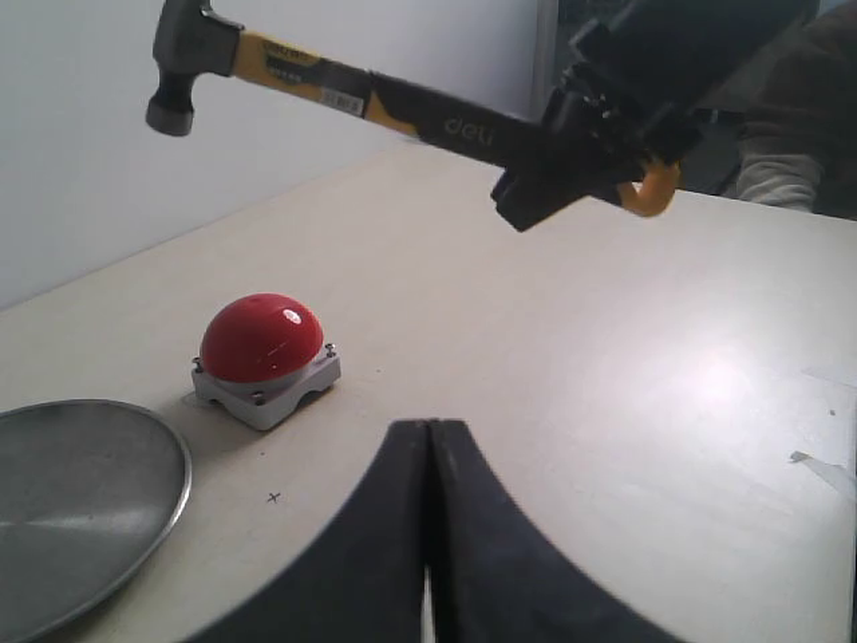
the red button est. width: 9 cm
